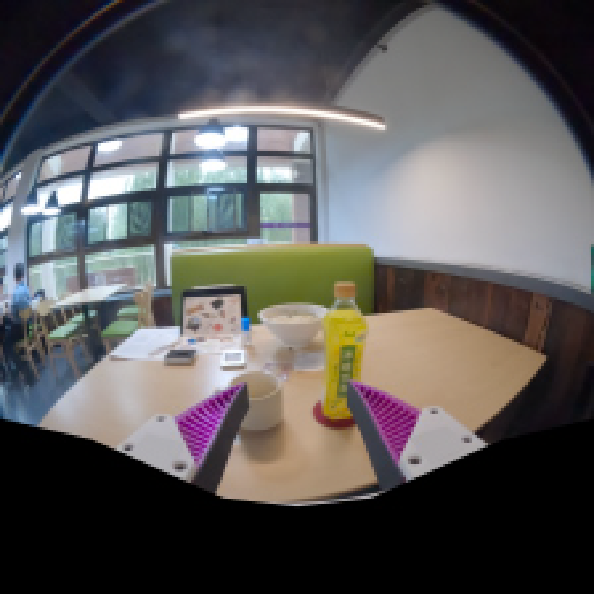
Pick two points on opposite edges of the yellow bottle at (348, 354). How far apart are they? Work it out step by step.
Physical size ≈ 5.1 cm
Opposite edges: (326, 352), (363, 356)
Size in the image = √((363 − 326)² + (356 − 352)²) = 37 px
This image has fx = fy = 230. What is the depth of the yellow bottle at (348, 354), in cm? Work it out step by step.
Distance = focal length × physical size / size in the image = 230 × 5.1 / 37 = 31.7 cm
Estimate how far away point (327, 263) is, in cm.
153.1
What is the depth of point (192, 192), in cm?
264.3
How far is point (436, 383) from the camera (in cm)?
42.1
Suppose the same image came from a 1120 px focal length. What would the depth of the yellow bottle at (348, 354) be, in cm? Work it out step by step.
Distance = focal length × physical size / size in the image = 1120 × 5.1 / 37 = 154.4 cm
